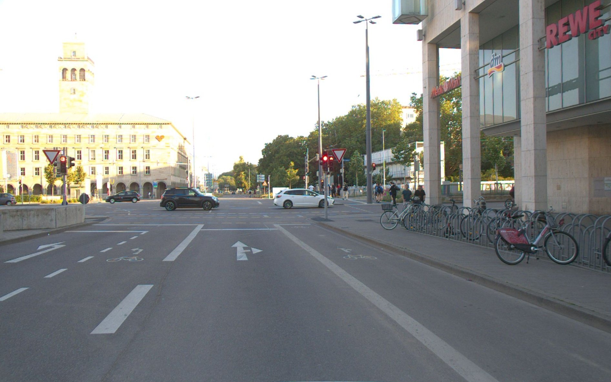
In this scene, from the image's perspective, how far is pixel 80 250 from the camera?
44.8 ft

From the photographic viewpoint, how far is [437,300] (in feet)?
24.3

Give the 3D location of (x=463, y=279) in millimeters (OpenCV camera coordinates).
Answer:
(2789, 1497, 9208)

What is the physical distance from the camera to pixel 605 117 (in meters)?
22.2

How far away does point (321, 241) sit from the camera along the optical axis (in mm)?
16490

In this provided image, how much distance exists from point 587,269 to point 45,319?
9095 mm

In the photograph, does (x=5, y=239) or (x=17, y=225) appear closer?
(x=5, y=239)

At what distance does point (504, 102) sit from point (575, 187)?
5407 millimetres

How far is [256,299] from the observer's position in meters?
7.42

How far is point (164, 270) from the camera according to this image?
399 inches

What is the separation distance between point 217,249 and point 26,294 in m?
6.41

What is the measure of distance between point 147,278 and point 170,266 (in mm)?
1664

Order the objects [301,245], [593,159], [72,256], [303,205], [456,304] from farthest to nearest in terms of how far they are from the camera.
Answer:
[303,205], [593,159], [301,245], [72,256], [456,304]

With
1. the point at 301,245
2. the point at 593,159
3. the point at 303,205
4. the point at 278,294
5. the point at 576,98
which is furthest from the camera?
the point at 303,205

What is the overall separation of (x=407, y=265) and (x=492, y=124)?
20.0 metres

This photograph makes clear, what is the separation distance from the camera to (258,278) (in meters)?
9.24

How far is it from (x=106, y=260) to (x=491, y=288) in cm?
820

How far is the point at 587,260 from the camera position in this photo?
10.4 metres

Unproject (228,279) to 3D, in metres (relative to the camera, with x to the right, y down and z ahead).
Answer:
(-1.34, 1.47, 9.06)

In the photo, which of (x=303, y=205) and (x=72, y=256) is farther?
(x=303, y=205)

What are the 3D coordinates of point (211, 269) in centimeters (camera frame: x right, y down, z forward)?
(-187, 149, 1038)

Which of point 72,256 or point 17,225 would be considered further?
point 17,225

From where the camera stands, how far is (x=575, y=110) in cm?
2207
